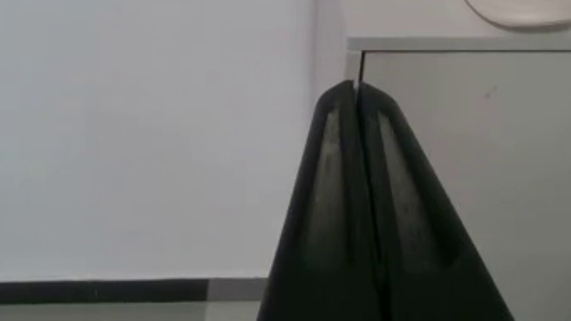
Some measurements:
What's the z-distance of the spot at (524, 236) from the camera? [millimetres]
Around 509 mm.
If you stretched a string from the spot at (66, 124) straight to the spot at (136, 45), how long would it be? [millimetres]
Around 178 mm.
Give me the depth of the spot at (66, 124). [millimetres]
Around 796 mm.
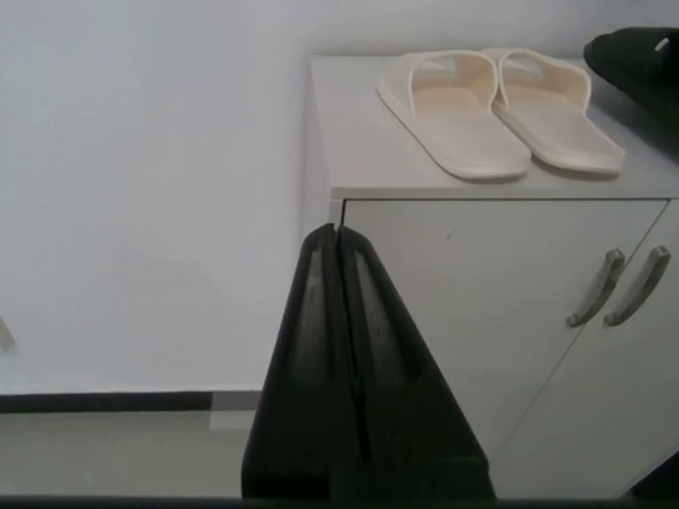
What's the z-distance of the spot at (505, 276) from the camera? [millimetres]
Around 445 mm.
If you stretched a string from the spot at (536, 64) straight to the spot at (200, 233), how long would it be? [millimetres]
Around 526 mm.
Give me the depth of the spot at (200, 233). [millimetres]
Around 741 mm.
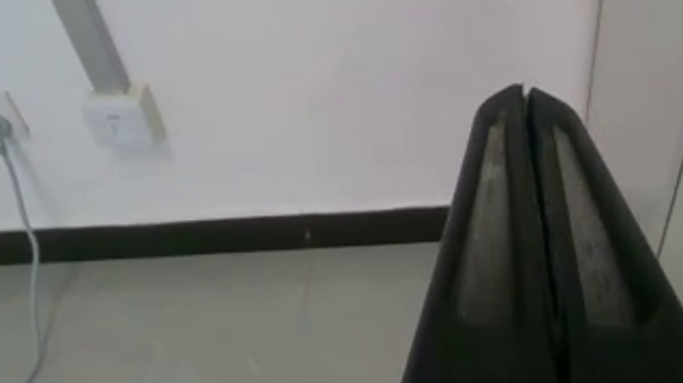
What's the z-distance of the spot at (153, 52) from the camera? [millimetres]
Around 882 mm.
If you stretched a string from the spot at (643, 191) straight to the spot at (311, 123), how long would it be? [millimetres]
Around 446 mm.
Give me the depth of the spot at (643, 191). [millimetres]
Around 669 mm.
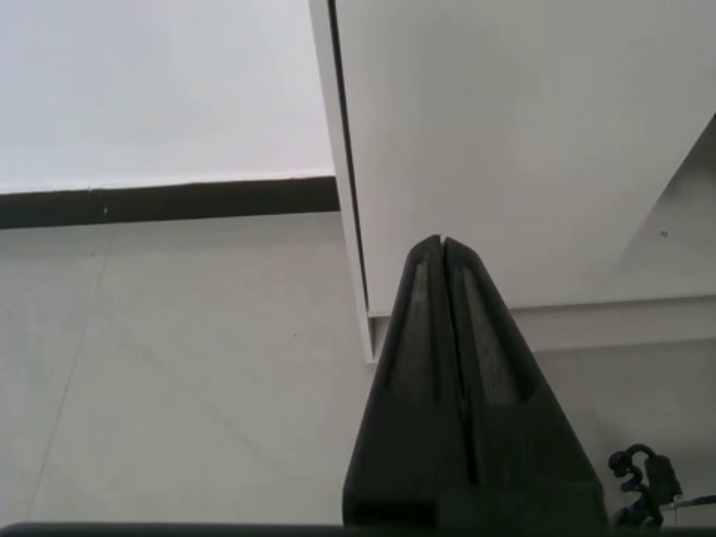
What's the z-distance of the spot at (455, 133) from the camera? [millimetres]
Around 350 mm.
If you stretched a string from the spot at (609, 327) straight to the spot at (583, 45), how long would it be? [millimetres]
Around 484 mm.
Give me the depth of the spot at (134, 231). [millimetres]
Around 823 mm.
